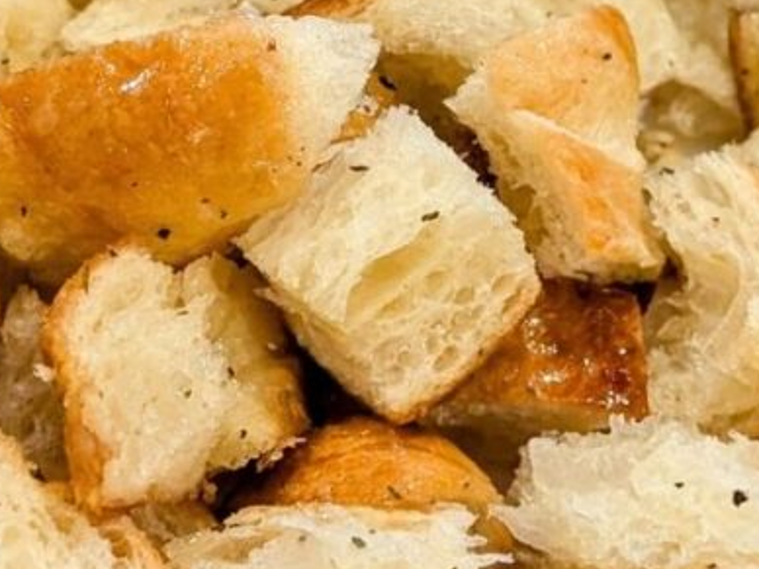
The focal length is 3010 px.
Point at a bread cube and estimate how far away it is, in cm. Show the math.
Pixel: (396, 264)
Edge pixels: (351, 145), (439, 393)
Apparent size = sqrt((439 - 351)^2 + (393 - 145)^2) = 263 px
Actual size: about 2.7 cm
Distance from the camera = focal length * actual size / apparent size = 3010 * 2.7 / 263 = 30.9 cm
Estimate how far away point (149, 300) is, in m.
0.309
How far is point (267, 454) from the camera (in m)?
0.317
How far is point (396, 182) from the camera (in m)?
0.311
